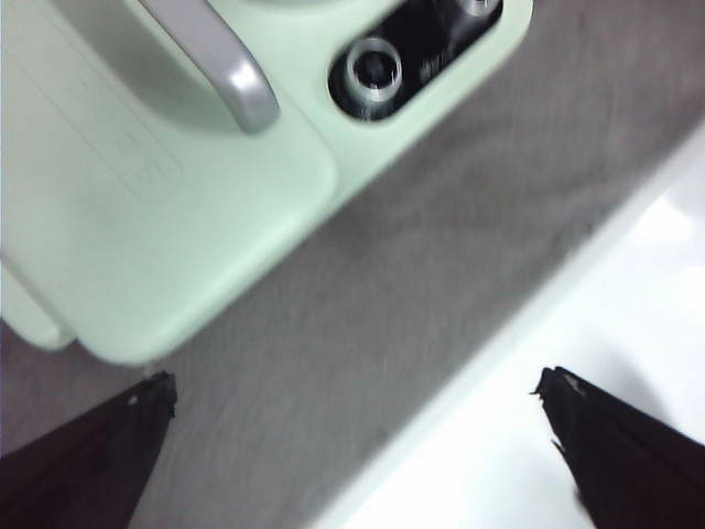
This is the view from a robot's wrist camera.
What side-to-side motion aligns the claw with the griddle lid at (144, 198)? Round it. 11 centimetres left.
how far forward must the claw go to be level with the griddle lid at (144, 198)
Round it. 15 centimetres.
